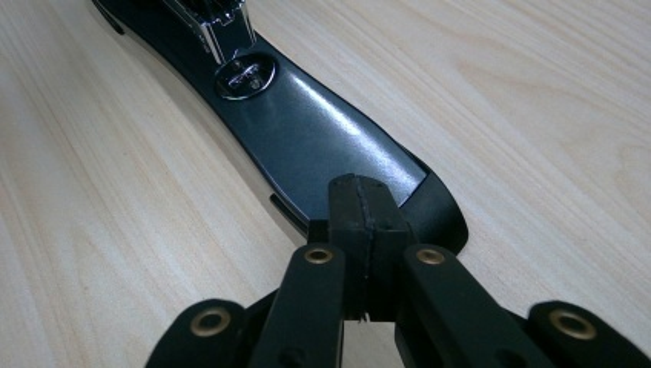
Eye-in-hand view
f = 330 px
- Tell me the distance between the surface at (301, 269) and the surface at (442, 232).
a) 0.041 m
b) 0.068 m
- b)
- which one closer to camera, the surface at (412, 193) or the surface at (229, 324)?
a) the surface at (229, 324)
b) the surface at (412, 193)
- a)
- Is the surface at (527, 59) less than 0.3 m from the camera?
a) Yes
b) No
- a)
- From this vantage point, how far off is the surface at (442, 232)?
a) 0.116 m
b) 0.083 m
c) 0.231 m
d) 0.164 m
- a)
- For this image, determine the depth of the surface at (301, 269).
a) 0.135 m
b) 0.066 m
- b)
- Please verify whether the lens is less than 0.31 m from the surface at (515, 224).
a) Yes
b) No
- a)
